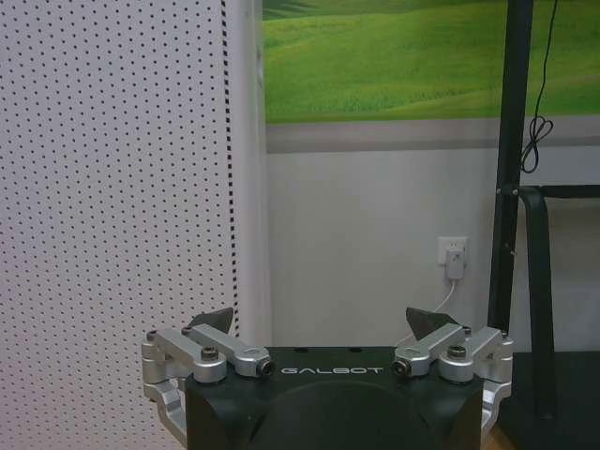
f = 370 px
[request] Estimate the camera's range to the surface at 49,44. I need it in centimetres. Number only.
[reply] 54.2
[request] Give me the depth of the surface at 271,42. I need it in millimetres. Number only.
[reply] 1020
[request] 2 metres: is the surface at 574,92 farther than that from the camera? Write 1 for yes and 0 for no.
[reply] 0
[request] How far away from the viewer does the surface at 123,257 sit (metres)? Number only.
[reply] 0.588
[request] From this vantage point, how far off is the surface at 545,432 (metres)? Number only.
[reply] 0.764
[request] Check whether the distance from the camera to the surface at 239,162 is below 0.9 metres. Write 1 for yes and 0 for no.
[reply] 1
